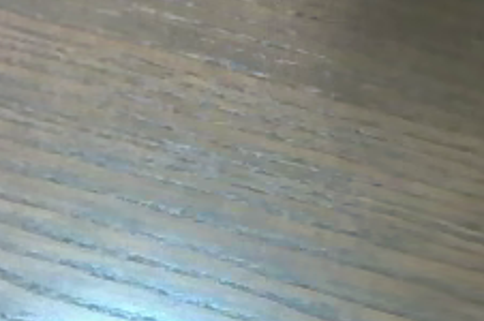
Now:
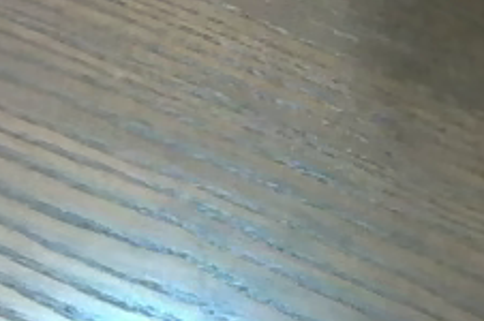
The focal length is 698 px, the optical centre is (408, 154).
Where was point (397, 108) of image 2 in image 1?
[170, 80]
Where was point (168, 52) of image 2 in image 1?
out of view
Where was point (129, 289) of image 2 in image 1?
out of view
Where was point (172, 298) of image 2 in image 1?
out of view
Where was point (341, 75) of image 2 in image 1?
[106, 55]
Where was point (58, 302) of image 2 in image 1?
out of view
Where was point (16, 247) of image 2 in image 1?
out of view
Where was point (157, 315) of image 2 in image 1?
out of view
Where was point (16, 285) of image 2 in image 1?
out of view
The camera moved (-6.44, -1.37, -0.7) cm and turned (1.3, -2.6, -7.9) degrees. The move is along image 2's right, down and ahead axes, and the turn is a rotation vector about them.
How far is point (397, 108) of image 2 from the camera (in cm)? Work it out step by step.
Match in image 1: (170, 80)
Lens distortion: small
With the camera's turn undone = (170, 80) rotated by (-1.3, 2.6, 7.9) degrees = (216, 68)
Disparity in x = 216 - 397 = -181 px
Pixels from centre = 216 - 408 = -192 px
Depth = (focal length · move right - pixels from centre · move ahead) / disparity = (698 · (-6.44) - (-192) · (-0.7)) / (-181) = (-4495.12 - 134.4) / (-181) = -4629.52 / (-181) = 25.6 cm
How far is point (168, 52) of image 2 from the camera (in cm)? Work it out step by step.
Match in image 1: out of view, so can't triangulate
Estimated depth ≈ 24.8 cm
